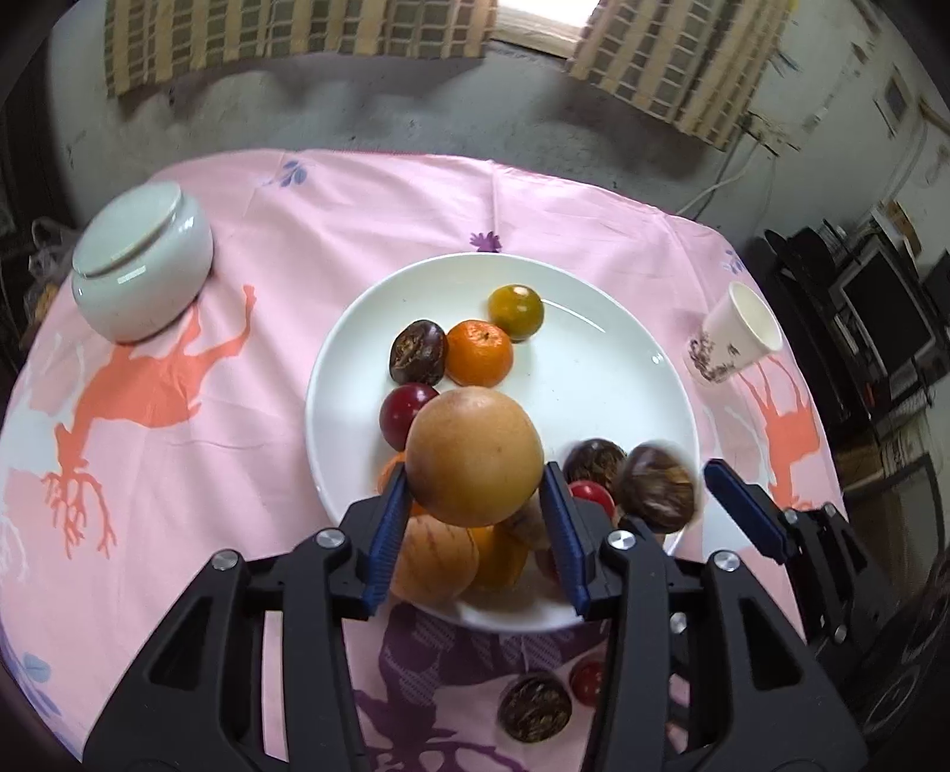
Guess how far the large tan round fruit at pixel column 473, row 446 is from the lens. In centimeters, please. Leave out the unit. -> 10.1
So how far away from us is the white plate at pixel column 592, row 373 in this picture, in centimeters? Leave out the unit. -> 26.8
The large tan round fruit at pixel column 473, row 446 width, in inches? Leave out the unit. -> 1.6
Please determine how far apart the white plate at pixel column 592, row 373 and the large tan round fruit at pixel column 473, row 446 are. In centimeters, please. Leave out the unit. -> 19.1
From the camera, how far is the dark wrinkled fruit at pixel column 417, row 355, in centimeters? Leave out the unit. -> 20.6
